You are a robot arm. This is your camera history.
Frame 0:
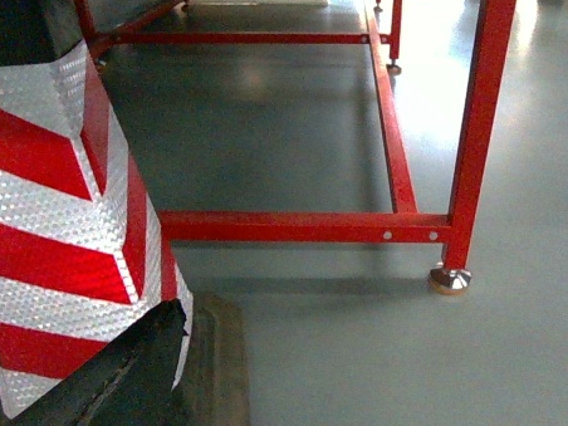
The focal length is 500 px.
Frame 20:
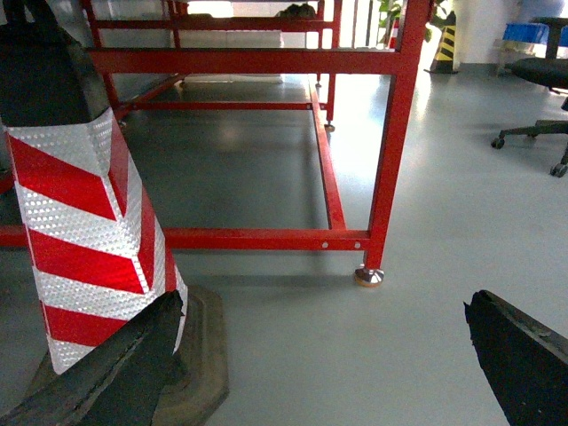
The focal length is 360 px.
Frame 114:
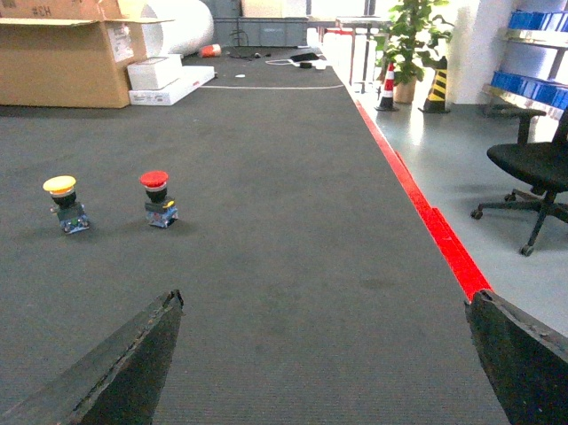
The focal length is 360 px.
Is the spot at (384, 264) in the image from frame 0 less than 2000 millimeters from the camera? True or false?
True
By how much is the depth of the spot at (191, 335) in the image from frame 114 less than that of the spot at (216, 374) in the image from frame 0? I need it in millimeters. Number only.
405
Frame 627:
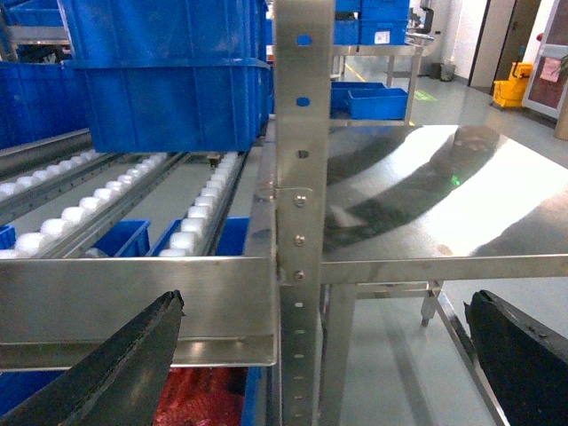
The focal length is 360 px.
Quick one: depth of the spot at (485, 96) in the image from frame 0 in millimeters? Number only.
711
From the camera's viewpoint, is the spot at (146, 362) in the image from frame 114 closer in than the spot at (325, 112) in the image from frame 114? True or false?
True
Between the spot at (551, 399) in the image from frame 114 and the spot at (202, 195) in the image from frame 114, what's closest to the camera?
spot at (551, 399) in the image from frame 114
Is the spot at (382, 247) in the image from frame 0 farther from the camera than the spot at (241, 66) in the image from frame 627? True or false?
True
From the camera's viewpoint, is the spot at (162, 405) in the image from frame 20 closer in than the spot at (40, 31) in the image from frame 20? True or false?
False
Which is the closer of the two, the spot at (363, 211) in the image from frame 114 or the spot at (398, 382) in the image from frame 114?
spot at (398, 382) in the image from frame 114
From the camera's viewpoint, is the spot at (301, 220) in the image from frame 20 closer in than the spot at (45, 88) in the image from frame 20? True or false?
False
